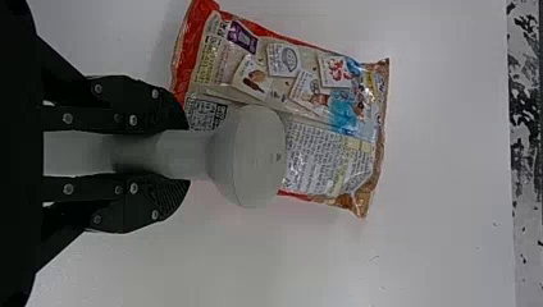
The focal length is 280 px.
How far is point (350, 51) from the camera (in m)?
0.332
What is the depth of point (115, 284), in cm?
22.4
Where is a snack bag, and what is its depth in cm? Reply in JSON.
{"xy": [240, 65], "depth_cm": 24.1}
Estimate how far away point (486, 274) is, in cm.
34.7
